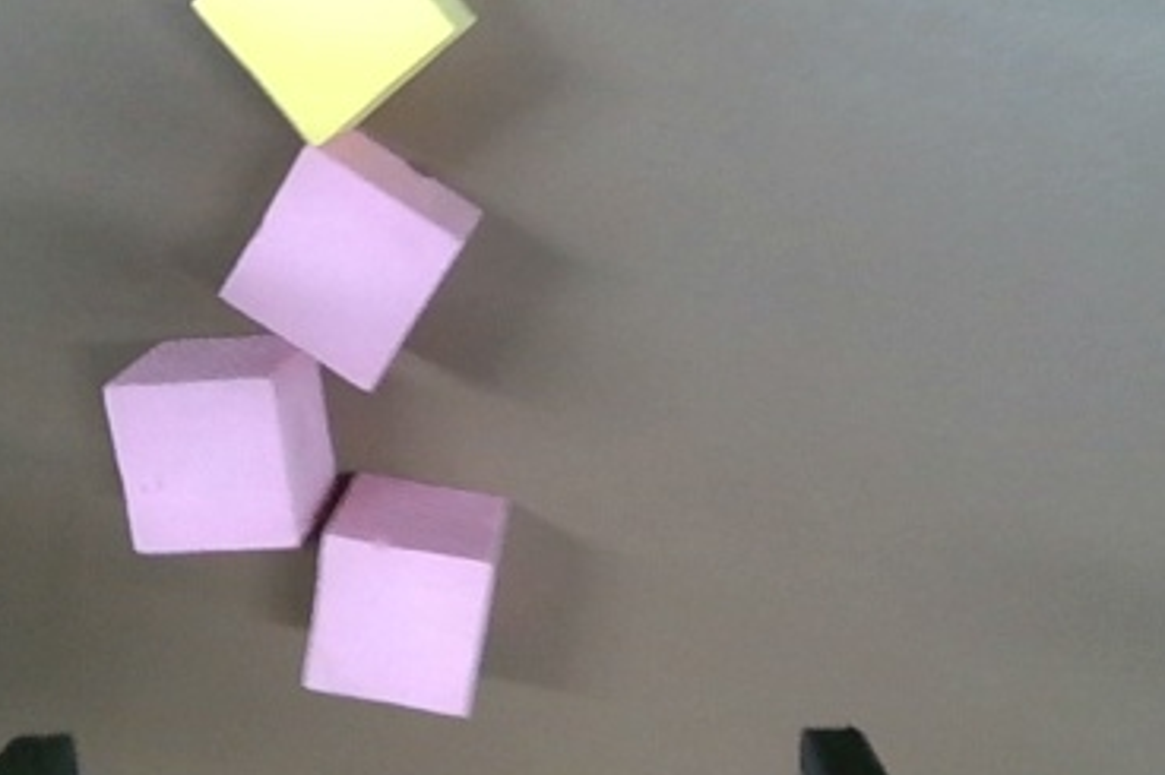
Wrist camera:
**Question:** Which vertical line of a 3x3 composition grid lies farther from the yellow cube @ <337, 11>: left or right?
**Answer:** Right.

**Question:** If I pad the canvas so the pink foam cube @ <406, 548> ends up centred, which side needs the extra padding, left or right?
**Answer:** Left.

